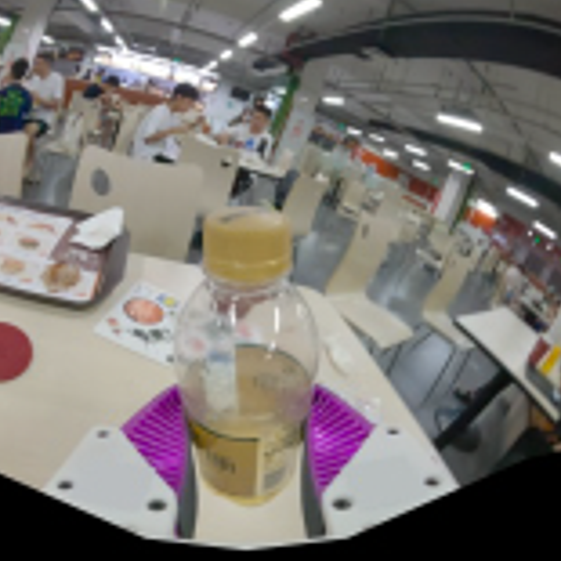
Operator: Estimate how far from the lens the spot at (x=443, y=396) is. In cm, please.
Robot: 197.5 centimeters
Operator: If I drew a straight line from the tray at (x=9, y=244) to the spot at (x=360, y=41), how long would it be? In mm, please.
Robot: 5244 millimeters
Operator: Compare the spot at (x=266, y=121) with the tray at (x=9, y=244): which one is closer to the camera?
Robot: the tray at (x=9, y=244)
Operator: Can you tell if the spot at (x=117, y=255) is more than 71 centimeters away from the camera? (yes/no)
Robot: no
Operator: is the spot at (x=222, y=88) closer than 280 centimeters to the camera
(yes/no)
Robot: no
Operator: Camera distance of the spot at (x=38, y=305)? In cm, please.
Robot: 31.4 centimeters
